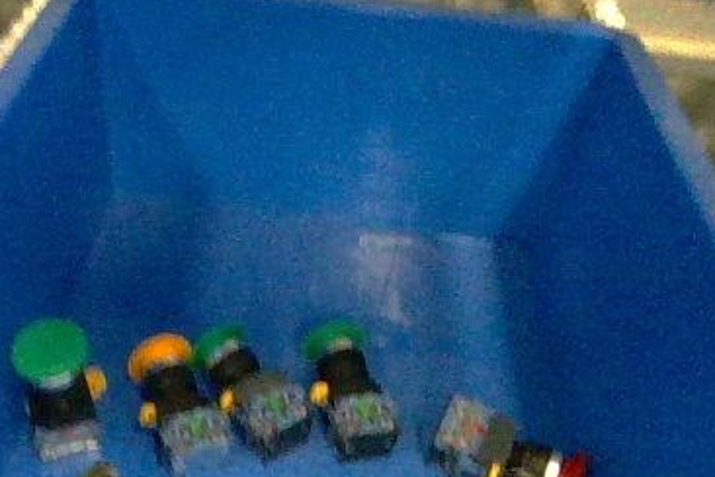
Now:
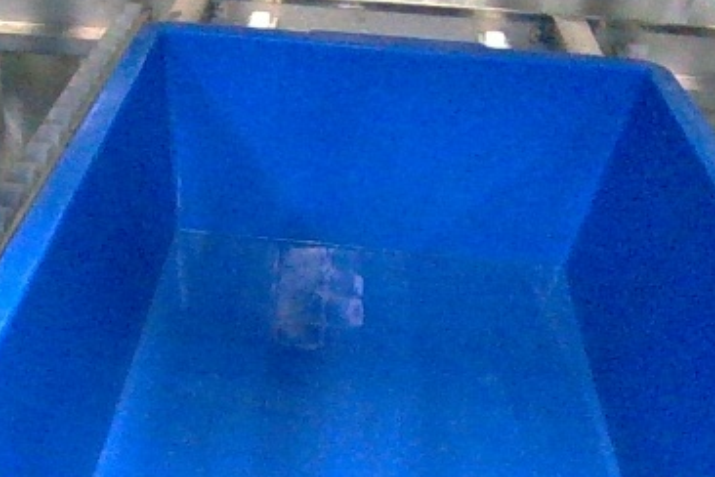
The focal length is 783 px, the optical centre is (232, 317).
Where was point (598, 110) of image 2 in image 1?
[558, 77]
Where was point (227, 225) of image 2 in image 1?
[156, 194]
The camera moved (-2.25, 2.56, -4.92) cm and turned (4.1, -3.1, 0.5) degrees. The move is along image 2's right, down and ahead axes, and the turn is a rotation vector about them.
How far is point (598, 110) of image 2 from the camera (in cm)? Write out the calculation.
Same point in image 1: (558, 77)
Lens distortion: small
With the camera's turn undone = (558, 77) rotated by (-4.1, 3.1, -0.5) degrees = (600, 129)
Parallax in y = 129 - 110 = 19 px
Pixels from centre = 129 - 317 = -188 px
Depth = (focal length · move down - pixels from centre · move ahead) / parallax = (783 · 2.56 - (-188) · (-4.92)) / 19 = (2004.48 - 924.96) / 19 = 1079.52 / 19 = 56.8 cm
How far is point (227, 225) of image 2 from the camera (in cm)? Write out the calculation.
Same point in image 1: (156, 194)
Lens distortion: small
With the camera's turn undone = (156, 194) rotated by (-4.1, 3.1, -0.5) degrees = (198, 252)
Parallax in x = 198 - 227 = -29 px
Pixels from centre = 198 - 232 = -34 px
Depth = (focal length · move right - pixels from centre · move ahead) / parallax = (783 · (-2.25) - (-34) · (-4.92)) / (-29) = (-1761.75 - 167.28) / (-29) = -1929.03 / (-29) = 66.5 cm
